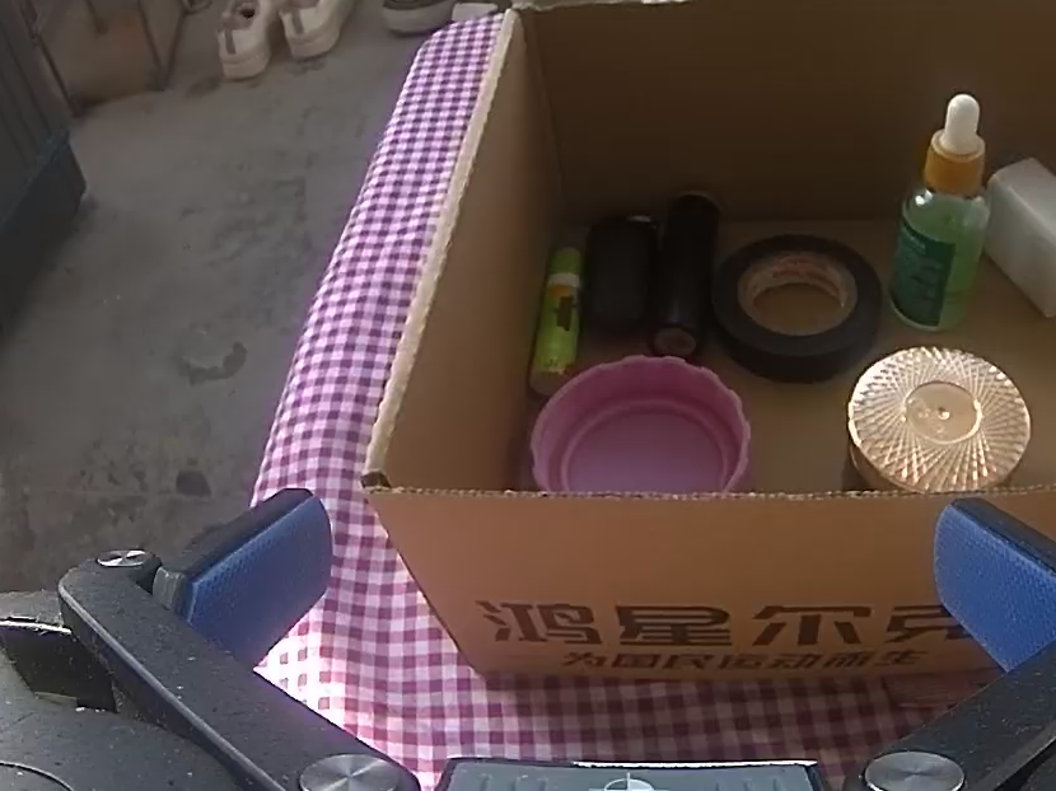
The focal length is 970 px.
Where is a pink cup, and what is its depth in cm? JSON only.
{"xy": [640, 430], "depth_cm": 33.9}
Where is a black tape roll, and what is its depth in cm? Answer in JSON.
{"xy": [799, 309], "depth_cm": 37.2}
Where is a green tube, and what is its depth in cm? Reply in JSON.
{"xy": [557, 322], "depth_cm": 37.0}
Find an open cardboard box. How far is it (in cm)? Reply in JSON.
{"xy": [695, 586], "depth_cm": 22.5}
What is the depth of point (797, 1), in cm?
33.6
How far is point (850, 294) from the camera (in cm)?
36.6
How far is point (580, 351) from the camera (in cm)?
37.1
